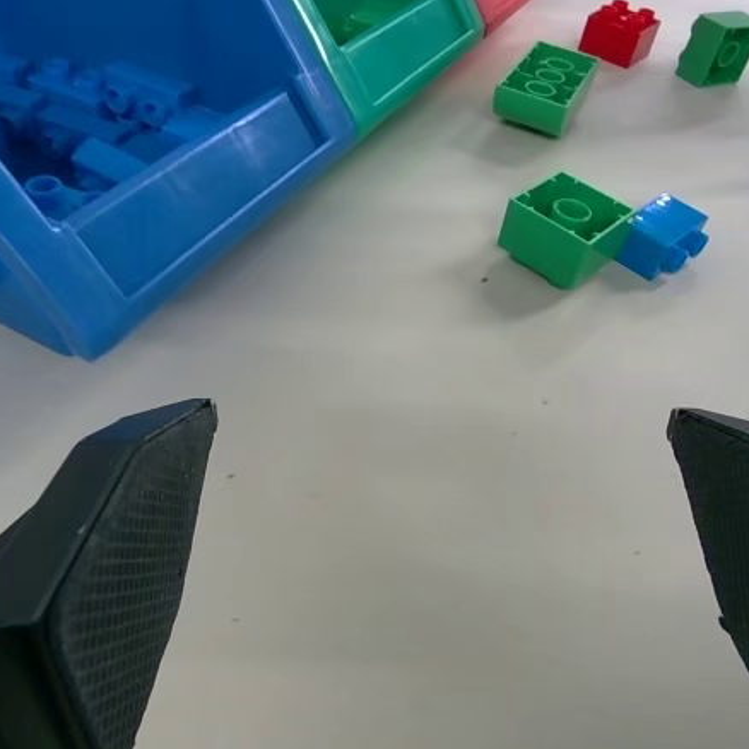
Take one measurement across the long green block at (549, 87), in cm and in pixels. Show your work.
Real size ≈ 3.5 cm
Edge pixels: (510, 75), (583, 99)
Size in pixels = √((583 - 510)² + (99 - 75)²) = 77 px
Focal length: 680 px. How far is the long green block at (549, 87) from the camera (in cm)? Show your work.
Depth = focal length × real size / size in pixels = 680 × 3.5 / 77 = 30.9 cm
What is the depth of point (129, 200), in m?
0.16
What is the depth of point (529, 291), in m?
0.23
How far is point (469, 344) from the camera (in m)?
0.21
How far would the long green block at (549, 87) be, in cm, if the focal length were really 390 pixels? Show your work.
Depth = focal length × real size / size in pixels = 390 × 3.5 / 77 = 17.7 cm
